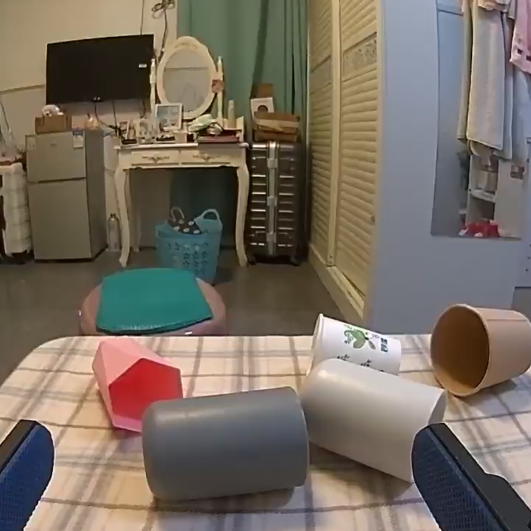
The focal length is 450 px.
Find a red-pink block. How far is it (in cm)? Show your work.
Pixel: (135, 378)
Opposite edges: (103, 400), (157, 355)
Span in the image = √((157 - 103)² + (400 - 355)²) = 70 px
Actual span ≈ 5.5 cm
Depth = focal length · actual span / span in the image = 450 · 5.5 / 70 = 35.4 cm
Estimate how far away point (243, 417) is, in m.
0.27
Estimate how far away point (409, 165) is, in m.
1.33
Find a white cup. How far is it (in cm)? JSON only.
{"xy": [364, 414], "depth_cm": 29.5}
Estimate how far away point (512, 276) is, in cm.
146.1
